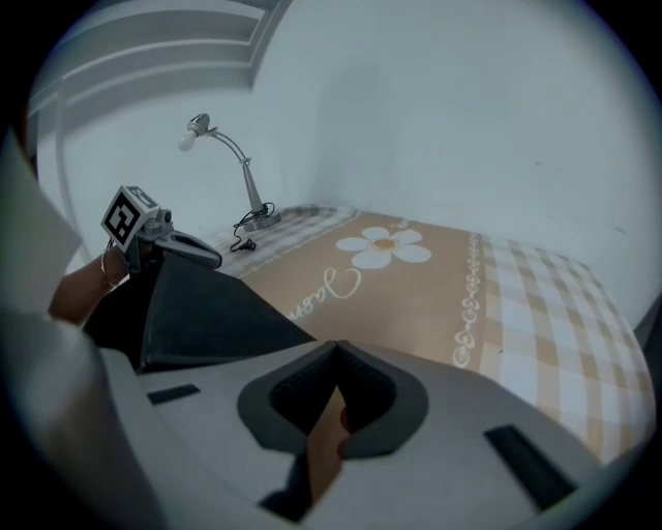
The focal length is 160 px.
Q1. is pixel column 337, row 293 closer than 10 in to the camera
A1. Yep

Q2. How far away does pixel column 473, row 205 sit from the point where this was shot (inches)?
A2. 10.7 in

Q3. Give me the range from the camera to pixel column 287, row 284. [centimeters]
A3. 21.8 cm

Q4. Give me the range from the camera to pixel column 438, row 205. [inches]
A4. 12.9 in

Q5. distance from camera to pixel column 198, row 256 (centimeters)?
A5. 18.4 cm

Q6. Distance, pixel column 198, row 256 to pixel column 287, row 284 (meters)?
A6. 0.142 m

